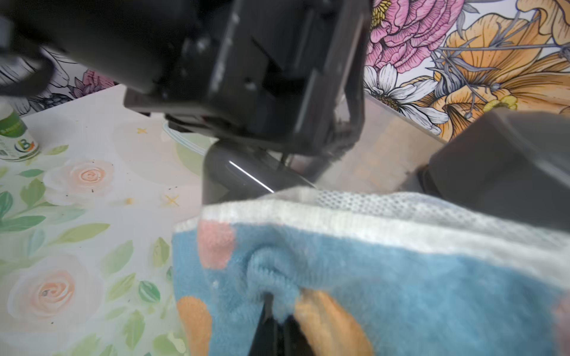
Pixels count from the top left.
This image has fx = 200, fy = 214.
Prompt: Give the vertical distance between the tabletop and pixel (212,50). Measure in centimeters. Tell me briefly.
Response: Pixel (212,50) is 31.3 centimetres above the tabletop.

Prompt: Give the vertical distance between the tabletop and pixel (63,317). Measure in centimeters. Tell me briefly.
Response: Measured up from the tabletop, pixel (63,317) is at 0.0 centimetres.

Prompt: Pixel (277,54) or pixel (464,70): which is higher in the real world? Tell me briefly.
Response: Of pixel (277,54) and pixel (464,70), pixel (277,54) is higher.

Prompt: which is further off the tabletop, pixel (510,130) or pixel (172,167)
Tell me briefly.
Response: The one that's higher is pixel (510,130).

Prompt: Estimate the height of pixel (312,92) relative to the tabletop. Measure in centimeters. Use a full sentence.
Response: Relative to the tabletop, the height of pixel (312,92) is 31.1 centimetres.

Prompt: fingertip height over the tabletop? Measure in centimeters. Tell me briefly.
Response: The tool tip's height over the tabletop is 23.4 centimetres.

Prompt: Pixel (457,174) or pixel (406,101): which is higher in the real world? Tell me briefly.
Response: Of pixel (457,174) and pixel (406,101), pixel (457,174) is higher.

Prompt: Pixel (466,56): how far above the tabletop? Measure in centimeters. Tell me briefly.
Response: Measured up from the tabletop, pixel (466,56) is at 27.5 centimetres.

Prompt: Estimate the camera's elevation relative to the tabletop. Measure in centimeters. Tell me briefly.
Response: The lens's height over the tabletop is 33.6 centimetres.

